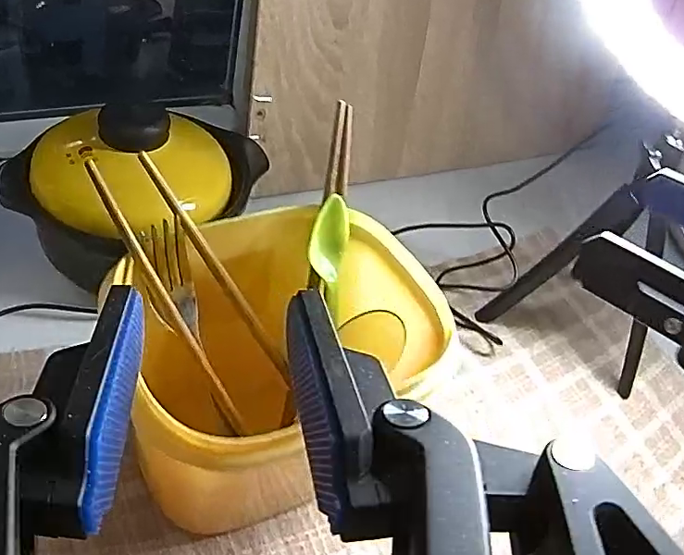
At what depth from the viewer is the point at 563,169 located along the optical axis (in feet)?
2.298

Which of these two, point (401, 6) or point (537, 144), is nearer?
point (401, 6)

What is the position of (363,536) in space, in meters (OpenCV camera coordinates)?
(0.005, 0.039, 0.079)

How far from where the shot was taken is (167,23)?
0.484 metres

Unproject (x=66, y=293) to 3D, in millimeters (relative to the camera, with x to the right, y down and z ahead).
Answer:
(-197, 17, 379)

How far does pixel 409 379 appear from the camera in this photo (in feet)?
0.762

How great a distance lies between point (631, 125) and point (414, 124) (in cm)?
51.2

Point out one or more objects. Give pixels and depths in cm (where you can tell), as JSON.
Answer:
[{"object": "metal fork", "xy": [176, 284], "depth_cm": 25.5}, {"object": "yellow-lidded black clay pot", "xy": [136, 168]}, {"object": "yellow plastic tub", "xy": [209, 479]}]

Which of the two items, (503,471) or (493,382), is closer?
(503,471)

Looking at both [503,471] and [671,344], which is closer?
[503,471]

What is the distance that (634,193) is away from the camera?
0.378 meters

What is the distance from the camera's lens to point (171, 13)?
18.85 inches

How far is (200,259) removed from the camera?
0.259 m

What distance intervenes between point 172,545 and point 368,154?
15.71 inches

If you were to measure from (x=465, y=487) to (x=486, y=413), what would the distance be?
34.7 cm

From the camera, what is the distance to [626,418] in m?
0.424

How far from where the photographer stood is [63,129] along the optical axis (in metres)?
0.361

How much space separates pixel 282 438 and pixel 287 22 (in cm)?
34.4
